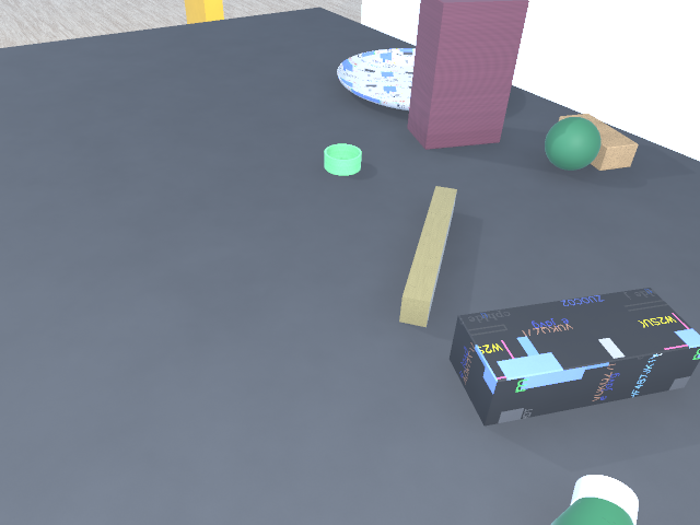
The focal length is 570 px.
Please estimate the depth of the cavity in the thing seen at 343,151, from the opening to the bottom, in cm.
1.6
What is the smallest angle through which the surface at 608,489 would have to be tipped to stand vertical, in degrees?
82
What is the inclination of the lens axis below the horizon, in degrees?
37
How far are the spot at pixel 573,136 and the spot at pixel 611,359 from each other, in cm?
31.9
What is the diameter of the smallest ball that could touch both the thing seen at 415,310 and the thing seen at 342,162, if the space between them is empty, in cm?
9.9
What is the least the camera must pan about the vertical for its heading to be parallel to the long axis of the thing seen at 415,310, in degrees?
13
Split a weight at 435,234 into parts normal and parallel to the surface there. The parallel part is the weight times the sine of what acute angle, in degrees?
0
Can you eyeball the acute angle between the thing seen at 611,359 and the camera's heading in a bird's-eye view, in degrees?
74
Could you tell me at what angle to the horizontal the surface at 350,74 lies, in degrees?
21
